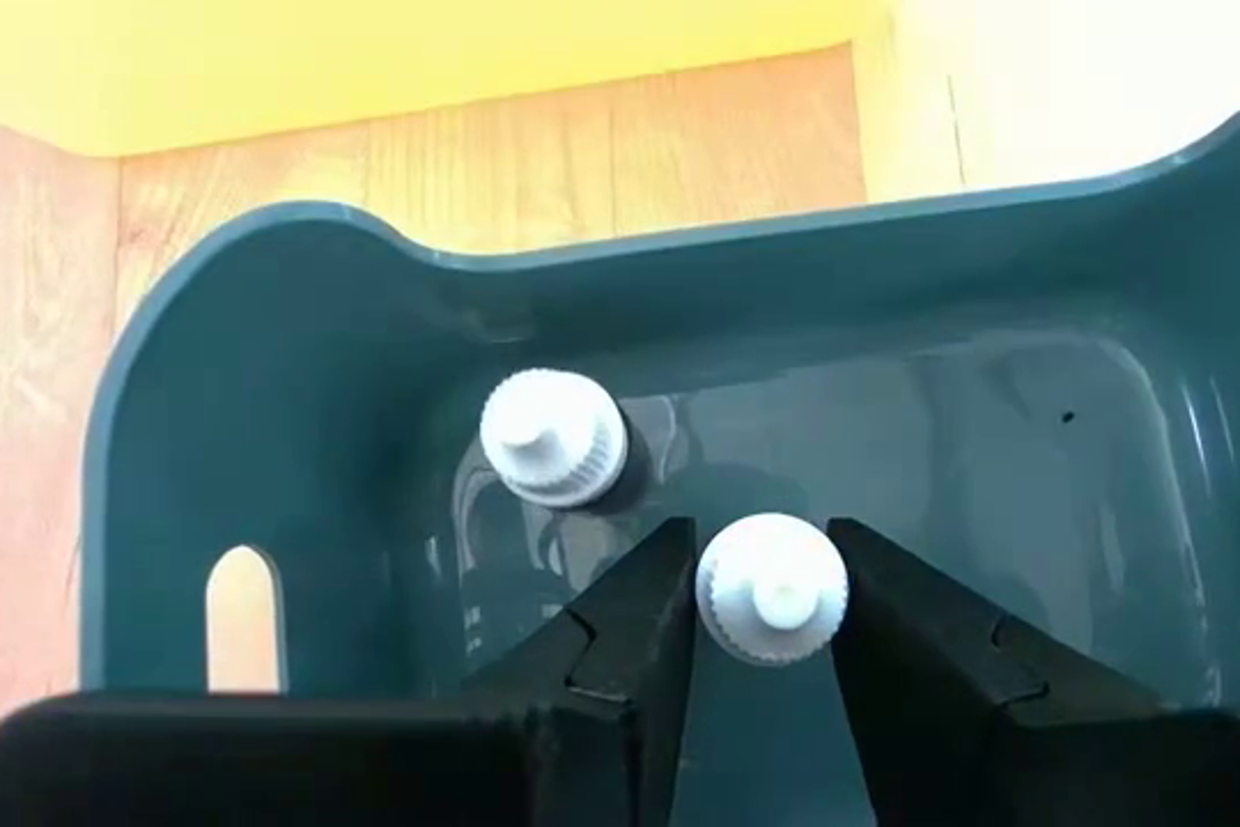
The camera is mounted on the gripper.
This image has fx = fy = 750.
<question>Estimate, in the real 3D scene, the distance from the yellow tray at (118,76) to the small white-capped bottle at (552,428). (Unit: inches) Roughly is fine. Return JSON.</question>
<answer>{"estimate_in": 4}</answer>
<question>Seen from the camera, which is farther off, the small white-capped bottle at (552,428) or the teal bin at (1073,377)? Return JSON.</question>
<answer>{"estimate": "teal bin"}</answer>
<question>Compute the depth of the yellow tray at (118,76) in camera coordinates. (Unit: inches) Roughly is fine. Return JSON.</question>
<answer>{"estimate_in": 5}</answer>
